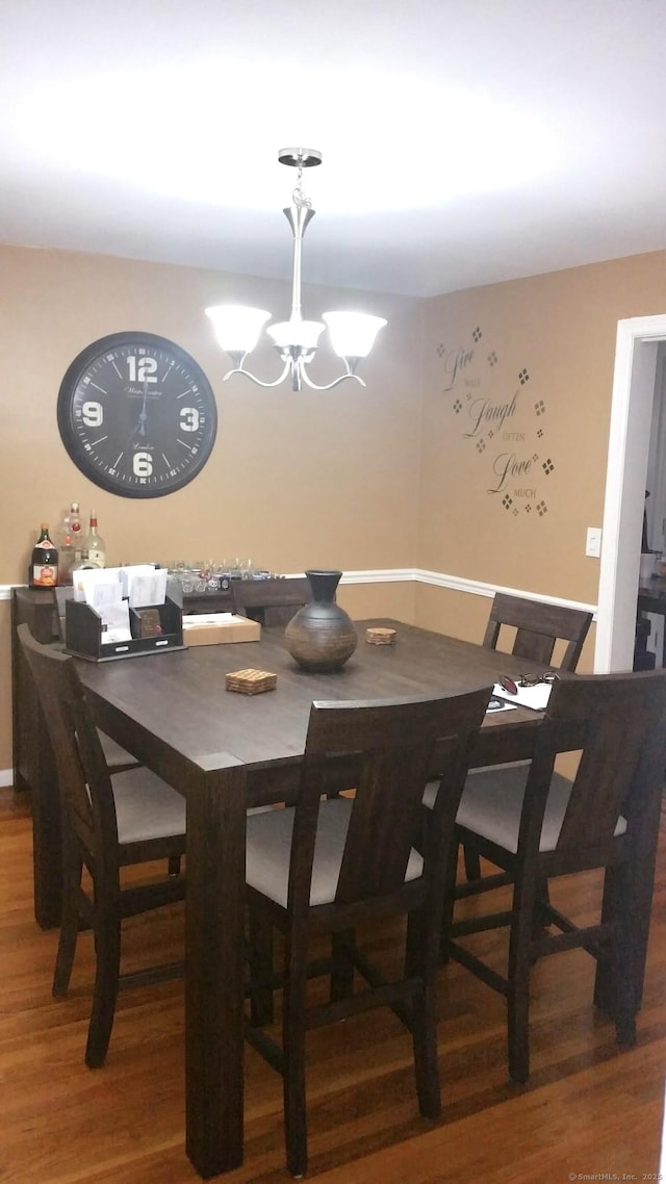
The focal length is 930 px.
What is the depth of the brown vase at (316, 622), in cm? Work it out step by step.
Opposite edges: (320, 570), (321, 673)
Real span: about 28.4 cm
Span in the image = sqrt((321 - 320)^2 + (673 - 570)^2) = 103 px
Distance = focal length * real span / span in the image = 930 * 28.4 / 103 = 256.4 cm
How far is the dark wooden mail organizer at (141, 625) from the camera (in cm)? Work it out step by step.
Opposite edges: (63, 631), (183, 627)
Real span: about 35.1 cm
Span in the image = sqrt((183 - 63)^2 + (631 - 627)^2) = 120 px
Distance = focal length * real span / span in the image = 930 * 35.1 / 120 = 272.0 cm
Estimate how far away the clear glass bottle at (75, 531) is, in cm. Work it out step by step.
Opposite edges: (73, 503), (79, 566)
Real span: about 27.2 cm
Span in the image = sqrt((79 - 73)^2 + (566 - 503)^2) = 63 px
Distance = focal length * real span / span in the image = 930 * 27.2 / 63 = 401.5 cm
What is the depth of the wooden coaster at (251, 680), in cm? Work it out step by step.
Opposite edges: (225, 682), (277, 682)
Real span: about 13.5 cm
Span in the image = 277 - 225 = 52 px
Distance = focal length * real span / span in the image = 930 * 13.5 / 52 = 241.4 cm
